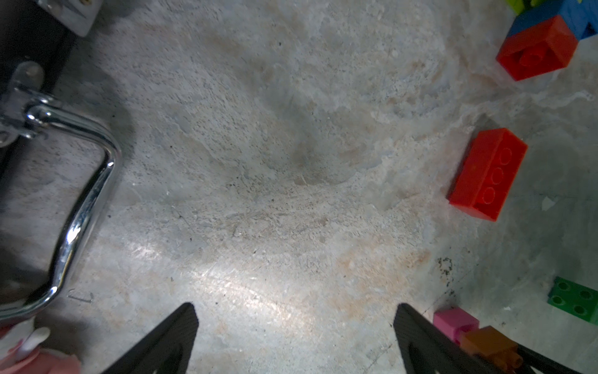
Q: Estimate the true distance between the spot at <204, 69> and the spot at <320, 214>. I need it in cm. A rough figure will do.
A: 12 centimetres
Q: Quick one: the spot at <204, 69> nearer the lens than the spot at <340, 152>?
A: Yes
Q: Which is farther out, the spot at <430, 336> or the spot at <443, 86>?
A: The spot at <443, 86>
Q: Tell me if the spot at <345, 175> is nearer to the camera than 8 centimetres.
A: No
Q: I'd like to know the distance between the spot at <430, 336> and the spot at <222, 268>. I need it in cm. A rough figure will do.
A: 12 centimetres
